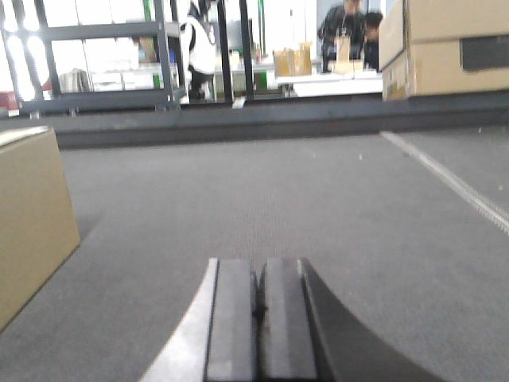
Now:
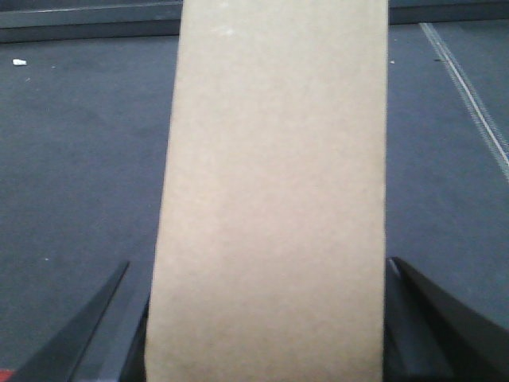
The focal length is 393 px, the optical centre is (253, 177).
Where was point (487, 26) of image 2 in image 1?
[447, 132]
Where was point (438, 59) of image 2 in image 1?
[406, 154]
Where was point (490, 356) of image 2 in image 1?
on the gripper
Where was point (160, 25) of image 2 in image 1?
[118, 137]
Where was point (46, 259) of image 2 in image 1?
out of view
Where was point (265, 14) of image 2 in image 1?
out of view
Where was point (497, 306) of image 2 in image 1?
out of view
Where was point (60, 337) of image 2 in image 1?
on the gripper
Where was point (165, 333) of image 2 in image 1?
out of view
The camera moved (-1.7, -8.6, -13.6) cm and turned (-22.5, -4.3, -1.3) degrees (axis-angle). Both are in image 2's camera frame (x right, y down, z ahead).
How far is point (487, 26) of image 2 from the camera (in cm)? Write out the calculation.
Match in image 1: (447, 132)
Lens distortion: small
With the camera's turn undone = (447, 132) rotated by (22.5, 4.3, 1.3) degrees = (519, -42)
Shift in y = -42 - 26 = -68 px
Pixels from centre = -42 - 177 = -219 px
Depth = (focal length * move down - pixels from centre * move ahead) / shift = (393 * (-8.6) - (-219) * (-13.6)) / (-68) = (-3379.8 - 2978.4) / (-68) = -6358.2 / (-68) = 93.5 cm
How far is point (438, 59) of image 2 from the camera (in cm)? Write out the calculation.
Match in image 1: (406, 154)
Lens distortion: small
With the camera's turn undone = (406, 154) rotated by (22.5, 4.3, 1.3) degrees = (463, -13)
Shift in y = -13 - 59 = -72 px
Pixels from centre = -13 - 177 = -190 px
Depth = (focal length * move down - pixels from centre * move ahead) / shift = (393 * (-8.6) - (-190) * (-13.6)) / (-72) = (-3379.8 - 2584) / (-72) = -5963.8 / (-72) = 82.8 cm
